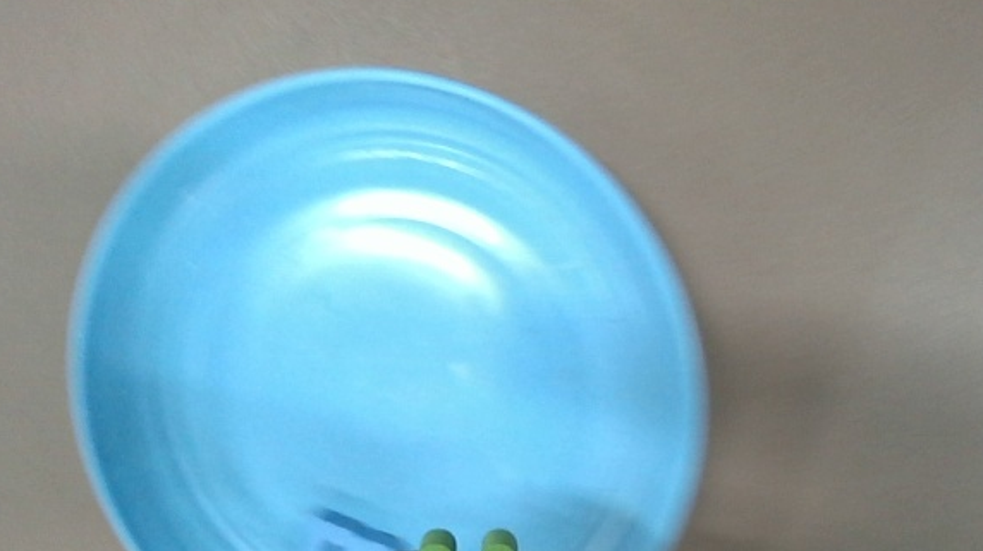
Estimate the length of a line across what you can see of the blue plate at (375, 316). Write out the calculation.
Actual size ≈ 19.6 cm
Edge pixels: (70, 388), (693, 325)
Size in the image = √((693 − 70)² + (388 − 325)²) = 626 px
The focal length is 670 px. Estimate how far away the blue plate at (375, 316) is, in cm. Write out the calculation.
Distance = focal length × actual size ÷ size in the image = 670 × 19.6 ÷ 626 = 21.0 cm
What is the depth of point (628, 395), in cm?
21.0
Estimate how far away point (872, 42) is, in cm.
19.2
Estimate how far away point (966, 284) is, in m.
0.199
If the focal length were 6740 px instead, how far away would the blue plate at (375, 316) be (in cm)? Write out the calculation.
Distance = focal length × actual size ÷ size in the image = 6740 × 19.6 ÷ 626 = 211.0 cm
